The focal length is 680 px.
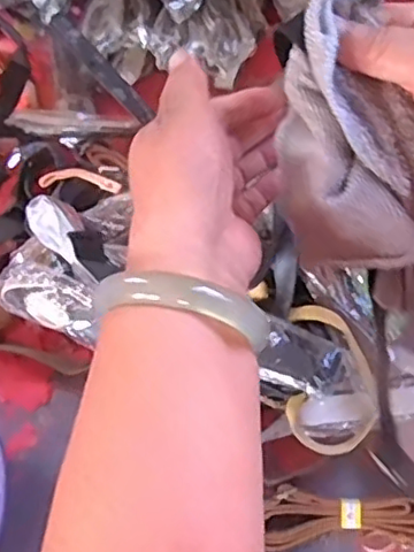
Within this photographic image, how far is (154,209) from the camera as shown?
0.290m

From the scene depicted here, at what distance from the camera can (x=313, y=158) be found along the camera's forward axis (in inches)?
11.85

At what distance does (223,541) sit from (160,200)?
0.450ft

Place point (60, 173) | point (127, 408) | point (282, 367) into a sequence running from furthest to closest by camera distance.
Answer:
point (60, 173) → point (282, 367) → point (127, 408)

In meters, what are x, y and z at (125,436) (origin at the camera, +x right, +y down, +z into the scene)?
(-0.030, 0.060, 0.258)

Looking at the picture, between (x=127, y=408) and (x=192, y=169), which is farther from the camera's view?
(x=192, y=169)

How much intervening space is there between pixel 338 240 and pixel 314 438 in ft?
1.446

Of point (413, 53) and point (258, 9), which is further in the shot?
point (258, 9)

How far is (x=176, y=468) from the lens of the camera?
250 mm

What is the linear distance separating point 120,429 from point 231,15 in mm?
723

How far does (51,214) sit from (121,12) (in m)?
0.285

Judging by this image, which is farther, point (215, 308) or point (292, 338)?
point (292, 338)

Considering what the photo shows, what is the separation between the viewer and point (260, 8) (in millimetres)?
913

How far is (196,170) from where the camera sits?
11.47 inches

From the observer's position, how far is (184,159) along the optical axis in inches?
11.58

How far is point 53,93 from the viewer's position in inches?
36.77

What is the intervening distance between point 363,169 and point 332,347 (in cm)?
39.1

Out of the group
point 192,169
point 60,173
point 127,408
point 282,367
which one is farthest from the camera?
point 60,173

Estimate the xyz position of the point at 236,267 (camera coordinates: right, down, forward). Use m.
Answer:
(0.013, -0.004, 0.298)

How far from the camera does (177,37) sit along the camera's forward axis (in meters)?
0.829

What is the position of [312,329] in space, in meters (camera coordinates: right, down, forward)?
(0.107, 0.054, 0.688)

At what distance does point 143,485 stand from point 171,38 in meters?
0.680

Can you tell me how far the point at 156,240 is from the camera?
283mm
